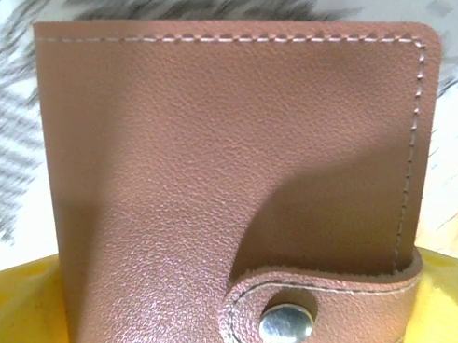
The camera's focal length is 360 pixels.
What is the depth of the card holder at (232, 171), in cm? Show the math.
Physical size ≈ 7.1 cm
Edges: (51, 188), (423, 188)
Apparent size = 423 − 51 = 372 px
Distance = focal length × physical size / apparent size = 360 × 7.1 / 372 = 6.9 cm
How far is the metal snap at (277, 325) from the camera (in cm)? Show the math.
Physical size ≈ 1.0 cm
Edges: (258, 325), (312, 325)
Apparent size = 312 − 258 = 54 px
Distance = focal length × physical size / apparent size = 360 × 1.0 / 54 = 6.7 cm
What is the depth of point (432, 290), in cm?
7.1
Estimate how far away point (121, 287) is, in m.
0.073
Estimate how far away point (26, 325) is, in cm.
6.8
